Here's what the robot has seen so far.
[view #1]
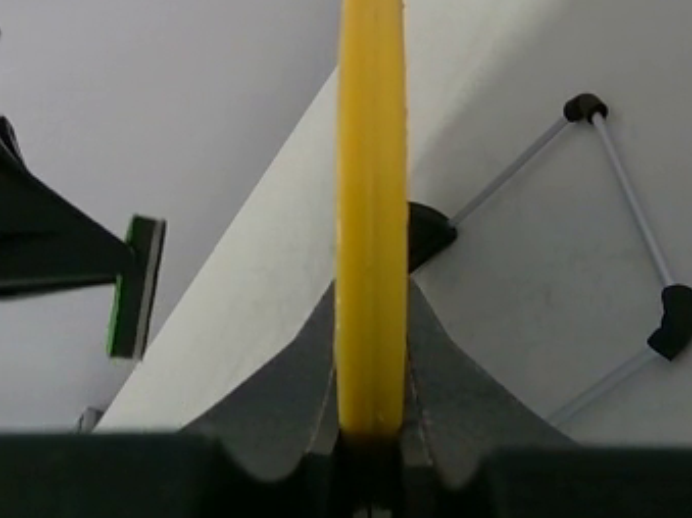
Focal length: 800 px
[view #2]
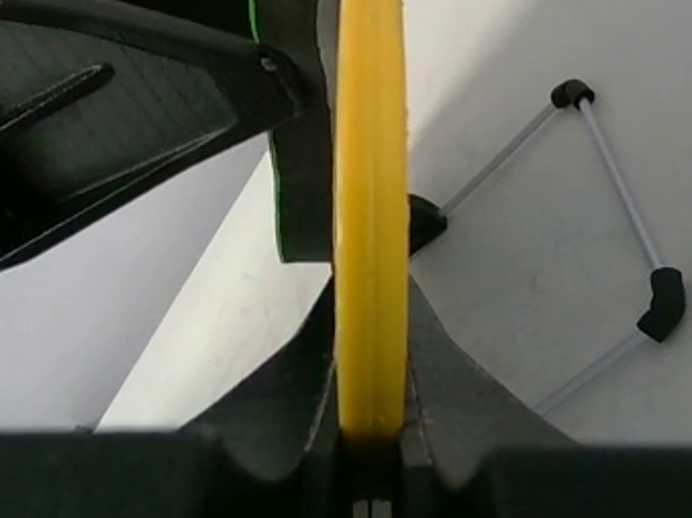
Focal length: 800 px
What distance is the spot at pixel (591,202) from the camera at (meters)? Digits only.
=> 0.337
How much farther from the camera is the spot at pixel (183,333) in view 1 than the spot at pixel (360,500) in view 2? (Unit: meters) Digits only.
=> 0.700
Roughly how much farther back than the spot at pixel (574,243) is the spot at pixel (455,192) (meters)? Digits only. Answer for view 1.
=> 0.110
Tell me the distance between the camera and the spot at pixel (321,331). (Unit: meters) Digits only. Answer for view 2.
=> 0.112
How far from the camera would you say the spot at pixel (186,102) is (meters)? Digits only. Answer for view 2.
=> 0.151
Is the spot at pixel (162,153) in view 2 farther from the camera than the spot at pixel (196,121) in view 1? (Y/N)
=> N
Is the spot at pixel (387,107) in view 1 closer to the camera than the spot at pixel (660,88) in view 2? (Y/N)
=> Y
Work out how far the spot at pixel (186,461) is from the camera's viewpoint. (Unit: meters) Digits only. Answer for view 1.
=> 0.034
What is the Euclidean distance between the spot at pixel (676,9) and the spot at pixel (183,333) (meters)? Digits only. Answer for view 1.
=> 0.567
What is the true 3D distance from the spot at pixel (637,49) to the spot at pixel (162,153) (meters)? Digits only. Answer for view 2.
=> 0.271
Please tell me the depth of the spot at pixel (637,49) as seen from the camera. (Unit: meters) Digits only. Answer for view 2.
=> 0.356
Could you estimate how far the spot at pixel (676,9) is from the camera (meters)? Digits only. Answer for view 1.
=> 0.355
